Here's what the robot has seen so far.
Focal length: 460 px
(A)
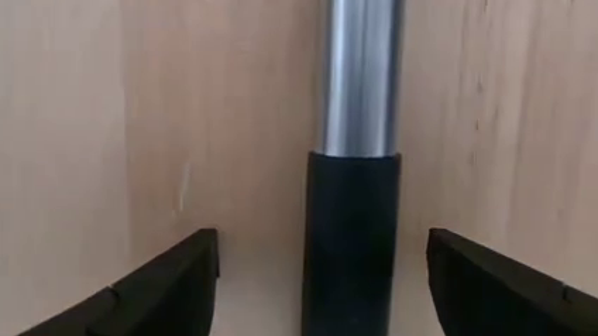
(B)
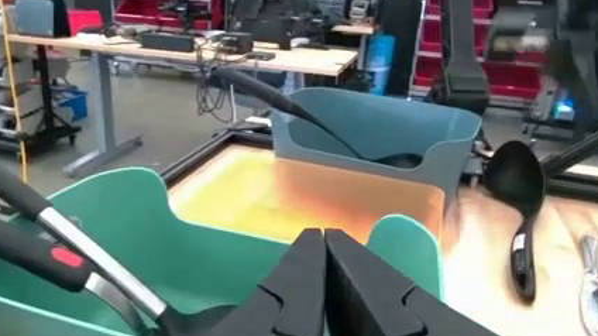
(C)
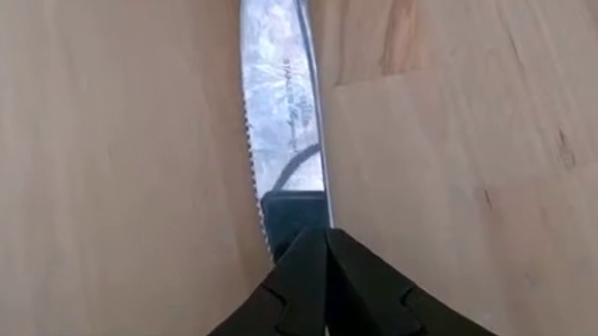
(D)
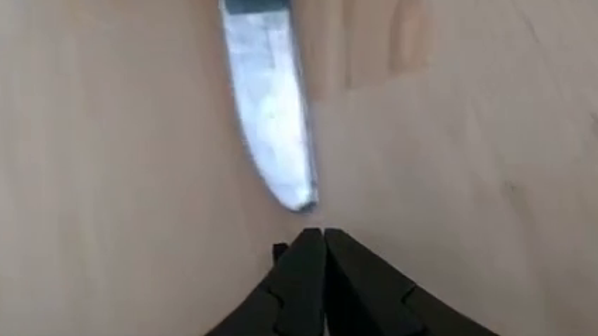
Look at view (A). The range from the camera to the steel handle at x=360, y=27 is nine centimetres.
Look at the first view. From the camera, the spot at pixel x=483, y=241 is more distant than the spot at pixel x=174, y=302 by five centimetres.
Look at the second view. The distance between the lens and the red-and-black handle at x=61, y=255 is twenty-eight centimetres.
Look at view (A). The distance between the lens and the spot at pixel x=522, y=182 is twelve centimetres.
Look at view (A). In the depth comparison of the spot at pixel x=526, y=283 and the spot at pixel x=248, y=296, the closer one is the spot at pixel x=526, y=283.
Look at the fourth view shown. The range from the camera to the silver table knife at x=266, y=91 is eleven centimetres.
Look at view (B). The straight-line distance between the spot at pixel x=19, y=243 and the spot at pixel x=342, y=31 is three hundred forty-two centimetres.
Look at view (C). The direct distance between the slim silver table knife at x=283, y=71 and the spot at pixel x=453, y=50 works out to four centimetres.
